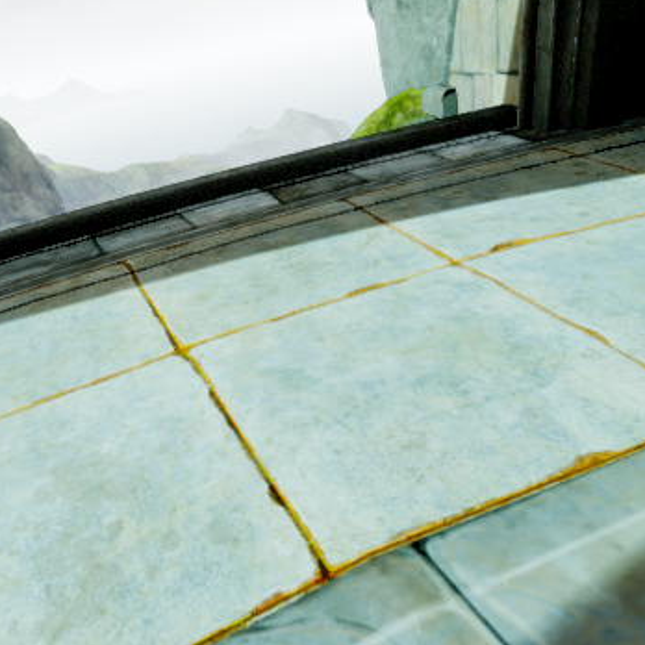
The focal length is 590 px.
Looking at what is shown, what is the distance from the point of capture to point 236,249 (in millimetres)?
2354

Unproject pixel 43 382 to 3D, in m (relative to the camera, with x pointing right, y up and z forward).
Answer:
(-0.74, -0.17, 1.55)

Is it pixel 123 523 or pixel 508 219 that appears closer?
pixel 123 523

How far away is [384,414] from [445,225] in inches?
46.2

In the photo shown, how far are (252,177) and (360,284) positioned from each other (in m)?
1.71

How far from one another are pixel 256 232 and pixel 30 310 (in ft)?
3.02

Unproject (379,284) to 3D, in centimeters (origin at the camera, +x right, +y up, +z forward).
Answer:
(16, 10, 176)

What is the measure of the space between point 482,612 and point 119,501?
0.66 meters

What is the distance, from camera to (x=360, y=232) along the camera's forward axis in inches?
88.9

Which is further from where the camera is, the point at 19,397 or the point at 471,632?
the point at 19,397

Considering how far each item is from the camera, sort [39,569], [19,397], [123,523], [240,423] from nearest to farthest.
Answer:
1. [39,569]
2. [123,523]
3. [240,423]
4. [19,397]

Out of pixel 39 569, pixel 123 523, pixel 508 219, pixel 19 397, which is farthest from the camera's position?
pixel 508 219

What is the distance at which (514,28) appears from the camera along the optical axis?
3526 millimetres

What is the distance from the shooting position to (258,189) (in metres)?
3.29

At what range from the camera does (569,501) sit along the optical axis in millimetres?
848

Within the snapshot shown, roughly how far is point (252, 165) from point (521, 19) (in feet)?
4.94

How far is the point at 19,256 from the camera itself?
9.56 ft

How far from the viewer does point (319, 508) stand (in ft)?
3.02

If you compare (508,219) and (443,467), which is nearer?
(443,467)

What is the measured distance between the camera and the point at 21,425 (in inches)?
53.2

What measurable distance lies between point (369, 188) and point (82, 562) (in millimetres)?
2274

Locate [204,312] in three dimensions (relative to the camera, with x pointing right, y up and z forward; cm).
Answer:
(-36, 2, 181)

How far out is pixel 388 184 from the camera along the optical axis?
2858mm
